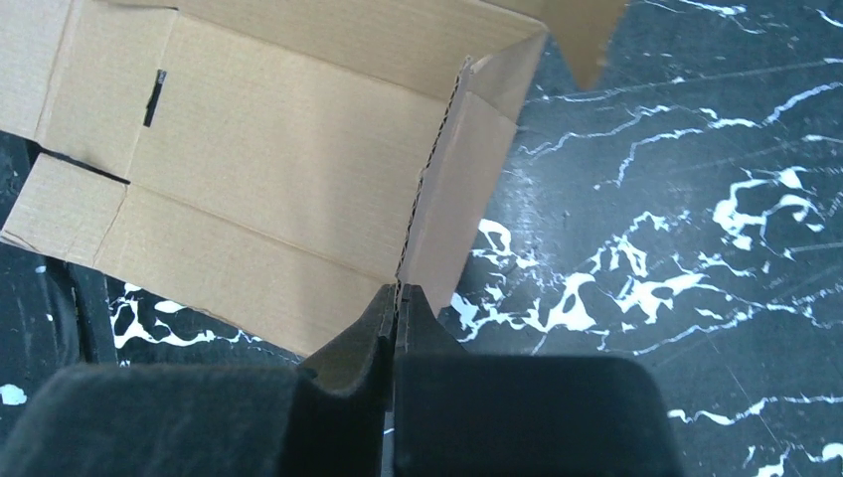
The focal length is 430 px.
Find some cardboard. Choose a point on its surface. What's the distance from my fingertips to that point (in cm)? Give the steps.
Where the fingertips would meet: pixel (399, 294), depth ~ 14.9 cm
Cardboard: pixel (267, 198), depth ~ 21.6 cm
Ahead = object depth - fingertip depth = 21.6 - 14.9 = 6.7 cm
Right of the fingertips ~ -7.0 cm
Down from the fingertips ~ -4.0 cm
Distance = sqrt(ahead**2 + right**2 + down**2) = sqrt(6.7**2 + (-7.0)**2 + (-4.0)**2) = 10.5 cm
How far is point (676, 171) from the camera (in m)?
0.196
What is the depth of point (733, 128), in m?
0.192
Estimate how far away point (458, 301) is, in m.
0.210
